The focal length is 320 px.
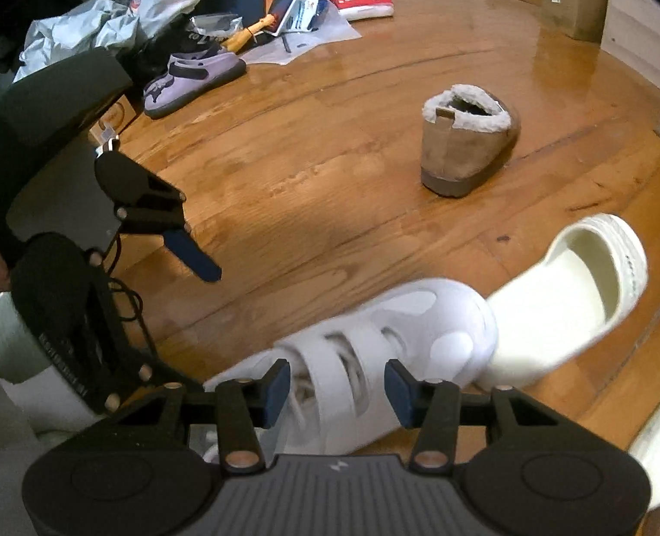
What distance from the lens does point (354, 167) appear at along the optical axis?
0.406 meters

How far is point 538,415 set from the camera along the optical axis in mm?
63

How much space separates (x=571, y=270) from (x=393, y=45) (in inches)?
26.05

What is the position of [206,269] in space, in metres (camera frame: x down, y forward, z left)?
(0.001, 0.245, 0.099)

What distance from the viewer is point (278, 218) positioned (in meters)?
0.382

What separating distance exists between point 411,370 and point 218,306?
22.0cm

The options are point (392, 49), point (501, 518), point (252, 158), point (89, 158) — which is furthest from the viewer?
point (392, 49)

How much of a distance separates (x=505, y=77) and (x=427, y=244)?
1.567 ft

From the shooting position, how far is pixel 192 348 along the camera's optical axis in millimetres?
311

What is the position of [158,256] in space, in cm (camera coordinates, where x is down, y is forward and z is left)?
(-1.9, 39.0, 23.1)

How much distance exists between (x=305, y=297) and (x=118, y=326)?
201mm

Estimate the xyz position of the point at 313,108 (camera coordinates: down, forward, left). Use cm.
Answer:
(-27.6, 50.5, 2.9)

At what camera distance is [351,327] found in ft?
0.669

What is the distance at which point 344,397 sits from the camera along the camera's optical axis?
0.562ft

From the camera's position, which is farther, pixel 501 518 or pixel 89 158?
pixel 89 158

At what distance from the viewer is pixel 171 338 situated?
1.055 ft

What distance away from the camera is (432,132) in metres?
0.315

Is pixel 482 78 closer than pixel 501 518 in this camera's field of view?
No

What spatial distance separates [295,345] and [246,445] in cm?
13.4

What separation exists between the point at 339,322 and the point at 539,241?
255mm

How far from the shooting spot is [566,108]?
430 mm

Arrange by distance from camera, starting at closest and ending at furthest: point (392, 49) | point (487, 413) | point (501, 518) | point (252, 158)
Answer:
point (501, 518), point (487, 413), point (252, 158), point (392, 49)

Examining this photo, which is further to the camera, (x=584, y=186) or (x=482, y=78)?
(x=482, y=78)
